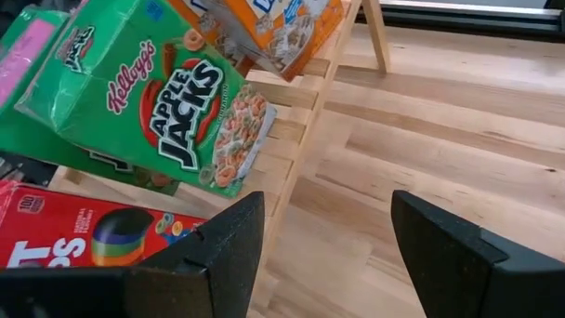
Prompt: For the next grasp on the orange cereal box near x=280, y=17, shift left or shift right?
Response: Left

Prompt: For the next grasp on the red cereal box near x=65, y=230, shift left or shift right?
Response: Left

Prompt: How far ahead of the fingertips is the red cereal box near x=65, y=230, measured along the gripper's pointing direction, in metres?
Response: 0.011 metres

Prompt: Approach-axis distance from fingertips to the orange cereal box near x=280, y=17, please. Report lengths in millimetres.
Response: 110 millimetres

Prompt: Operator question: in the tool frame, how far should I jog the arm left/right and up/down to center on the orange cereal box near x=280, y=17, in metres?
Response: 0.025 metres to the left, 0.068 metres up

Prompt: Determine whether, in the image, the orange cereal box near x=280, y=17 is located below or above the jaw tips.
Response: Above

